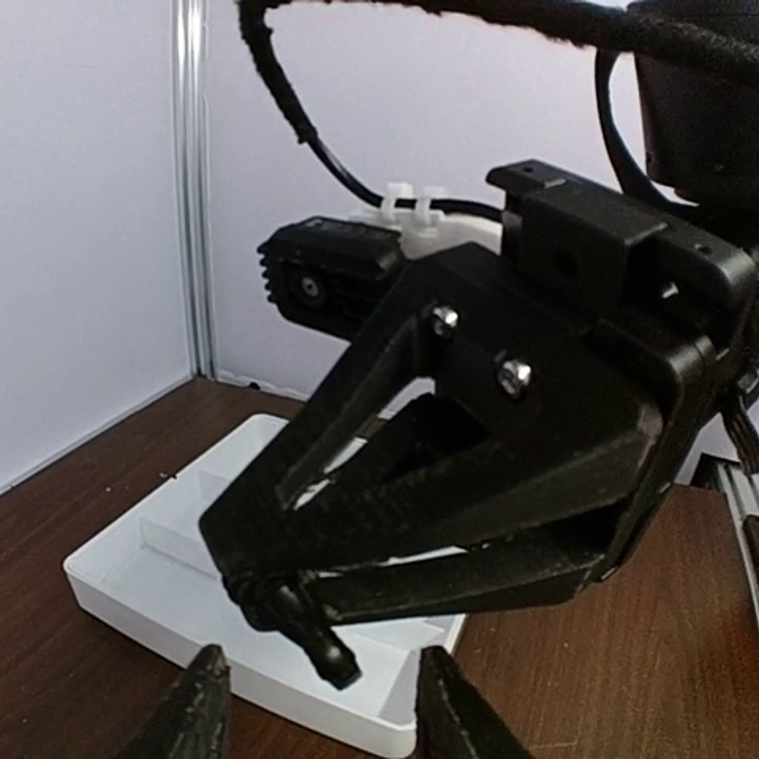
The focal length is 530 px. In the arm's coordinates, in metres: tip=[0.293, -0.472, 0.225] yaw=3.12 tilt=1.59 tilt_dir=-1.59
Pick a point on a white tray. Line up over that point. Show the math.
White tray: at (144, 576)
Where the gripper would land: (324, 671)
Offset right in the picture ≈ -0.144 m
Offset up in the picture ≈ 0.234 m
Picture right, in the arm's axes = (cos(yaw), sin(yaw)) = (cos(3.12), sin(3.12)) = (-1.000, 0.022)
Picture up, in the arm's axes = (-sin(yaw), cos(yaw)) = (-0.022, -1.000)
Move = offset right × picture right + offset up × picture up = -0.144 × (-1.000, 0.022) + 0.234 × (-0.022, -1.000) = (0.139, -0.237) m
Target = tip + move = (0.293, -0.472) + (0.139, -0.237) = (0.432, -0.709) m
Distance to move = √(0.139² + (-0.237)²) = 0.275 m
Lined up to begin with (within 0.02 m)? 0.275 ≥ 0.02, so no
